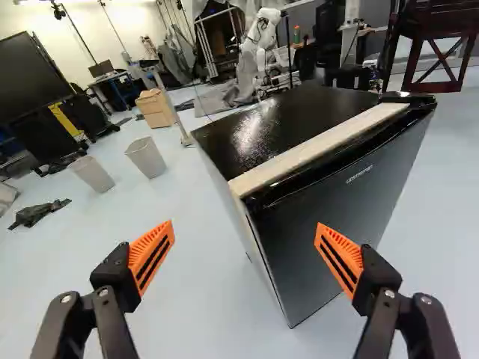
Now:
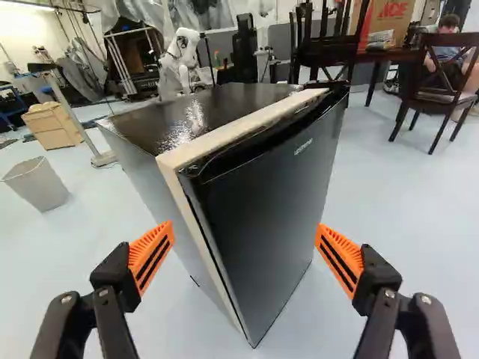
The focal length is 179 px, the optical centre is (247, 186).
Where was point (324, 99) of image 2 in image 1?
[395, 123]
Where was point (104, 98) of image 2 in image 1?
[192, 81]
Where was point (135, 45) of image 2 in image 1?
[220, 26]
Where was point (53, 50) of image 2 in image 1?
[155, 38]
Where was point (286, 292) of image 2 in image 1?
[329, 292]
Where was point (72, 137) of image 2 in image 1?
[168, 119]
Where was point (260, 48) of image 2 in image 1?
[347, 22]
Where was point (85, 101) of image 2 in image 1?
[178, 84]
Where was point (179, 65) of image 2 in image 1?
[257, 48]
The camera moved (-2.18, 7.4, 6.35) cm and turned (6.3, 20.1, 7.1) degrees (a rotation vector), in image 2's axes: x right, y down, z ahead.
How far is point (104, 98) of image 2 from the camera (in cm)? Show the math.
Match in image 1: (192, 81)
Lens distortion: small
Corrected for the turn = (192, 81) rotated by (-6.3, -20.1, -7.1) degrees = (103, 100)
Disparity in y = 100 - 98 = 2 px, too small to triangulate
Depth ≈ 614.8 cm
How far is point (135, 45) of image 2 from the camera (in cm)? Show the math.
Match in image 1: (220, 26)
Lens distortion: small
Corrected for the turn = (220, 26) rotated by (-6.3, -20.1, -7.1) degrees = (135, 48)
Disparity in y = 48 - 45 = 3 px, too small to triangulate
Depth ≈ 423.4 cm
